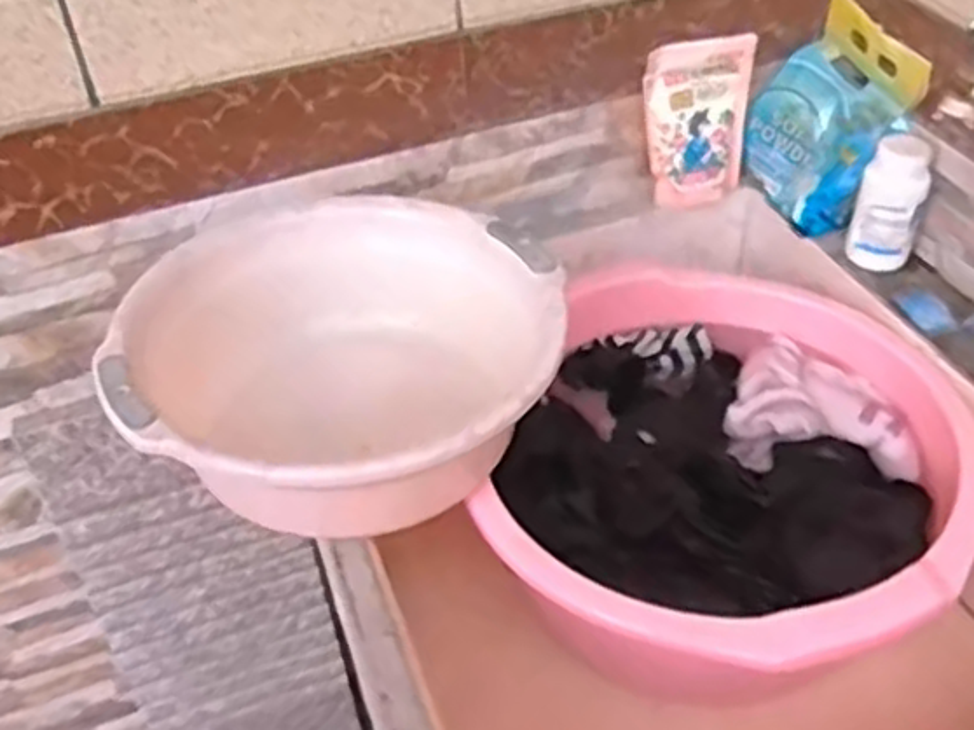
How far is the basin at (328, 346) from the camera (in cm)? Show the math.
Edge pixels: (92, 360), (562, 360)
Real size ≈ 36.9 cm
Size in the image = 562 − 92 = 470 px
Focal length ≈ 1030 px
Depth = focal length × real size ÷ size in the image = 1030 × 36.9 ÷ 470 = 80.9 cm
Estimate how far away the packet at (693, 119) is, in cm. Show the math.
Edge pixels: (699, 39), (699, 204)
Real size ≈ 16.3 cm
Size in the image = 204 − 39 = 165 px
Depth = focal length × real size ÷ size in the image = 1030 × 16.3 ÷ 165 = 101.8 cm
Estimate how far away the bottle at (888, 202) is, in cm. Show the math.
Edge pixels: (910, 134), (870, 271)
Real size ≈ 12.8 cm
Size in the image = √((910 − 870)² + (271 − 134)²) = 143 px
Depth = focal length × real size ÷ size in the image = 1030 × 12.8 ÷ 143 = 92.2 cm
